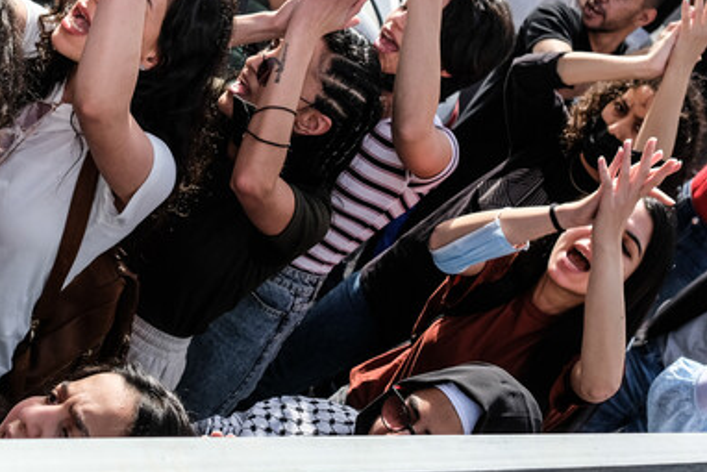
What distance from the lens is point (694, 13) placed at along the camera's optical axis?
3648 millimetres

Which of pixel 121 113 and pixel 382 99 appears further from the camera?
pixel 382 99

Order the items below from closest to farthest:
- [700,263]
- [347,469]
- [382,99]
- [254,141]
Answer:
[347,469], [254,141], [382,99], [700,263]

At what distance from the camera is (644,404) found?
3.70 m

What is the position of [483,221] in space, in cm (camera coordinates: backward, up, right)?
(-320, 4, 33)

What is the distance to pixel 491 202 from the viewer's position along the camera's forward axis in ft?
11.5

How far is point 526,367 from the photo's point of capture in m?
3.18

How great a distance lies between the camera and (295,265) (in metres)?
3.10

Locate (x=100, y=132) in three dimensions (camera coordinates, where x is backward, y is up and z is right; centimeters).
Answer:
(-226, 19, -46)

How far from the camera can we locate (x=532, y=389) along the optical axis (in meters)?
3.21

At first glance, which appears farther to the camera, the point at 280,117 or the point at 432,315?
the point at 432,315

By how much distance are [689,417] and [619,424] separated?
1.67ft

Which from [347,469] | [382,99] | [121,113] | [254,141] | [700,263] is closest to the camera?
[347,469]

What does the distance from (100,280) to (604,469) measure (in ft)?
4.30

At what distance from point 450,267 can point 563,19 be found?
1.44 m

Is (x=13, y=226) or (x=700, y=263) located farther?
(x=700, y=263)

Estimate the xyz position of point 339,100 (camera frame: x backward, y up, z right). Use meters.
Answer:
(-2.91, 0.32, -0.03)

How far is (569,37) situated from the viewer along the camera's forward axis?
14.1ft

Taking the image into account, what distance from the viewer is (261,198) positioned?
267 cm

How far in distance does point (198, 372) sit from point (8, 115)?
3.70 feet

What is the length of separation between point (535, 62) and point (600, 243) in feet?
3.22

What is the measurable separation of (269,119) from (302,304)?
64 centimetres

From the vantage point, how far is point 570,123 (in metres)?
3.81
